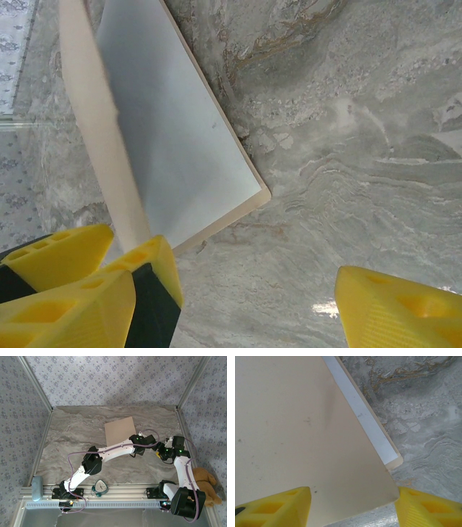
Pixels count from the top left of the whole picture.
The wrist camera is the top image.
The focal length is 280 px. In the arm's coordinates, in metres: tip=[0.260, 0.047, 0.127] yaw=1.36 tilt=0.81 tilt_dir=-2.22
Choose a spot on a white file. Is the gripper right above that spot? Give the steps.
White file: at (173, 145)
Going straight down, the gripper lands at: (360, 211)
Gap right in the picture: about -0.188 m
Gap up in the picture: about 0.039 m
Picture right, in the arm's axes = (cos(yaw), sin(yaw)) = (cos(1.36), sin(1.36)) = (0.209, 0.978)
Picture up, in the arm's axes = (-sin(yaw), cos(yaw)) = (-0.978, 0.209)
Move = gap right * picture right + gap up * picture up = -0.188 * (0.209, 0.978) + 0.039 * (-0.978, 0.209) = (-0.077, -0.176) m
New position = tip + move = (0.260, 0.047) + (-0.077, -0.176) = (0.183, -0.129) m
Length of the move = sqrt((-0.077)^2 + (-0.176)^2) = 0.192 m
Lined up (within 0.02 m)? 0.192 >= 0.02, so no
